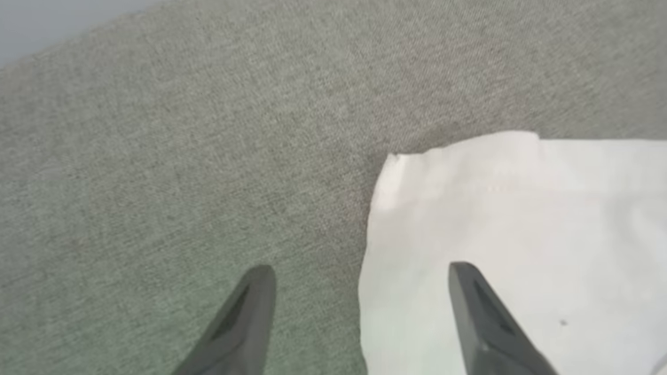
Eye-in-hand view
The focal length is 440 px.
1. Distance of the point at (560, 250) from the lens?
6.5 inches
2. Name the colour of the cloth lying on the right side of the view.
White
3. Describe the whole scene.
A piece of white fabric, possibly a garment, lies on a grey, woven-looking surface and runs off the right and bottom of the view. Two dark gripper fingers reach in from the bottom edge, one over the grey surface and the other over the white fabric. The image is somewhat blurry, and a paler area shows in the top left corner.
